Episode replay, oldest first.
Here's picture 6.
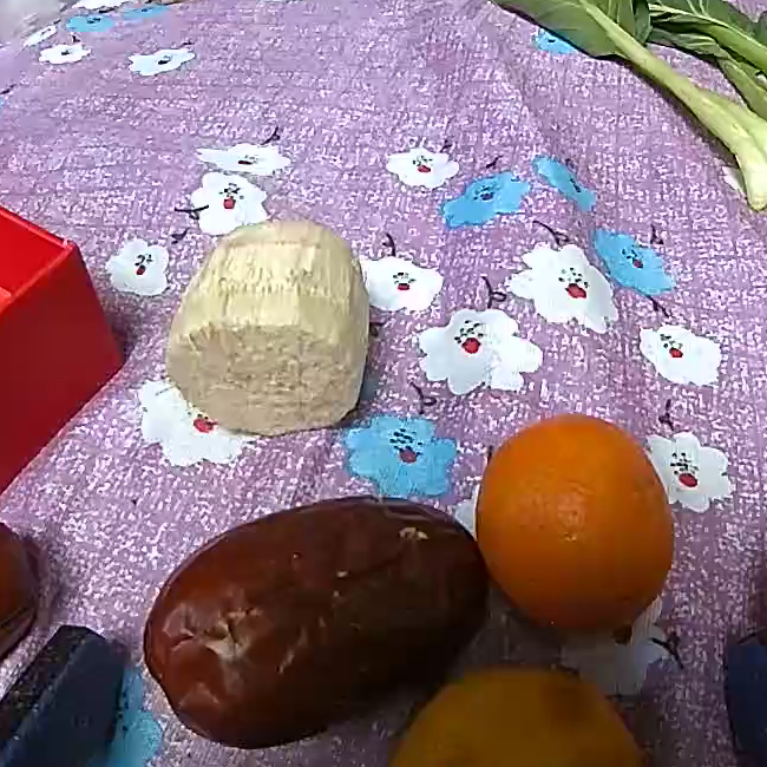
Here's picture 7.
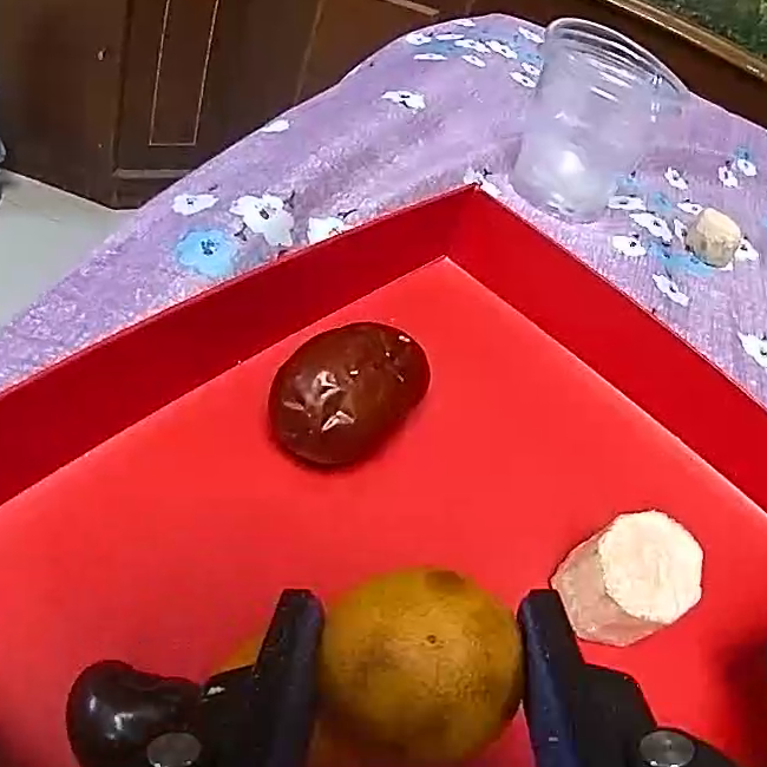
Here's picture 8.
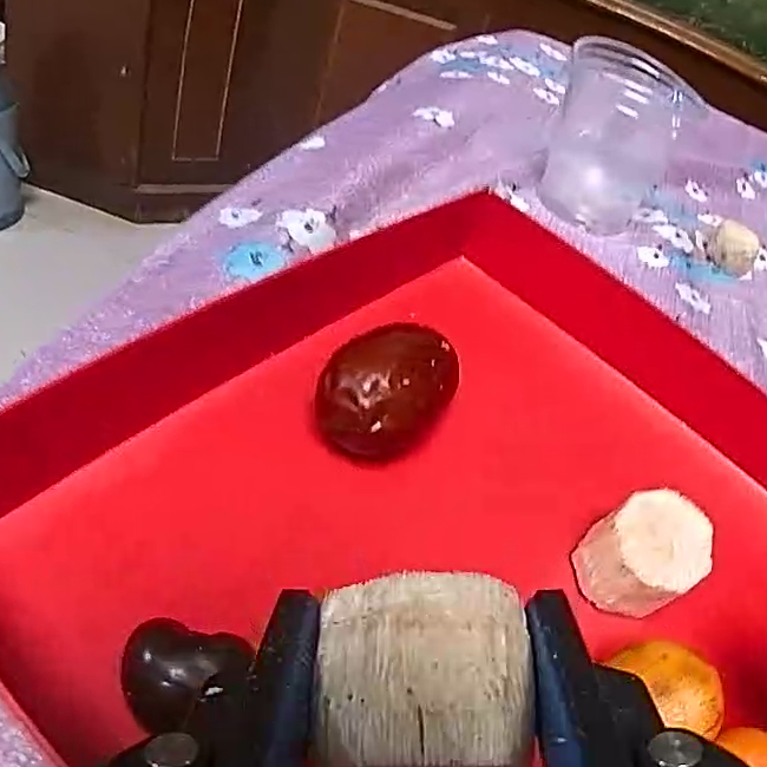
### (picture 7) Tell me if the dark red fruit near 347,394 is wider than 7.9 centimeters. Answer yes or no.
no

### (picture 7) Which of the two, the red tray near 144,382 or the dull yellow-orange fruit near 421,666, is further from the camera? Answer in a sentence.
The red tray is deeper.

